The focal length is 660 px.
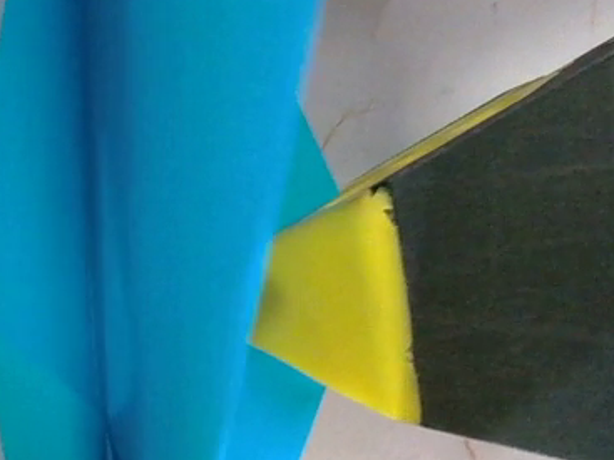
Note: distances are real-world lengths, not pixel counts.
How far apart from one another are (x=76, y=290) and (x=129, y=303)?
0.011 metres

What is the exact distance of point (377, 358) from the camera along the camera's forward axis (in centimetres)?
9.5

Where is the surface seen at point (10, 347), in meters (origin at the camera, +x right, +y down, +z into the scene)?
(-0.050, 0.019, 0.105)

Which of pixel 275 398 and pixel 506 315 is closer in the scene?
pixel 506 315

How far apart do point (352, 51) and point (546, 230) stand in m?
0.091

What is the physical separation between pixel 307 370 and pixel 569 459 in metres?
0.040

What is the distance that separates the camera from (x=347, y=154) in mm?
164

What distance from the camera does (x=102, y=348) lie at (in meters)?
0.112

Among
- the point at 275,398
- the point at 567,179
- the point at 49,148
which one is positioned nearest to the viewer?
the point at 567,179

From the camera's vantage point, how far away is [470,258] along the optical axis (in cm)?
9.1

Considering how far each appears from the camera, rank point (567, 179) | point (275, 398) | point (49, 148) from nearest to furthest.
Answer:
1. point (567, 179)
2. point (49, 148)
3. point (275, 398)

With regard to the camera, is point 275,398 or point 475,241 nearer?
point 475,241

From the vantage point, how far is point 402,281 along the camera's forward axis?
0.093 meters

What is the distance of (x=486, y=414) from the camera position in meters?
0.093

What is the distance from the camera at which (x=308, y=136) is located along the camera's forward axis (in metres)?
0.155

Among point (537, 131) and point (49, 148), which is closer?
point (537, 131)

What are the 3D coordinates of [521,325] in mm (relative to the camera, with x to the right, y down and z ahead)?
(29, 13, 90)

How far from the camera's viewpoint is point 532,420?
0.091 m

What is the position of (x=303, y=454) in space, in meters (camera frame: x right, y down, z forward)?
(-0.001, 0.054, 0.154)

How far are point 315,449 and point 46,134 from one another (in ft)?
0.316

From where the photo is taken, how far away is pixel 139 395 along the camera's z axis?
0.106 metres

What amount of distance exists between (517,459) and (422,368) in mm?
150

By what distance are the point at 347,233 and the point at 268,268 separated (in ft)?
0.065
